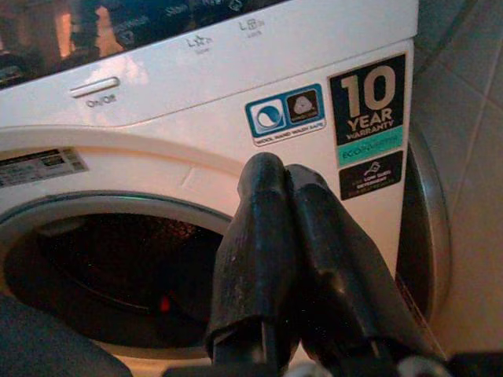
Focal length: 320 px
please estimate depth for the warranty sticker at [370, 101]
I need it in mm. around 205 millimetres
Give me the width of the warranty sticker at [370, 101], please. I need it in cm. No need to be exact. around 5 centimetres
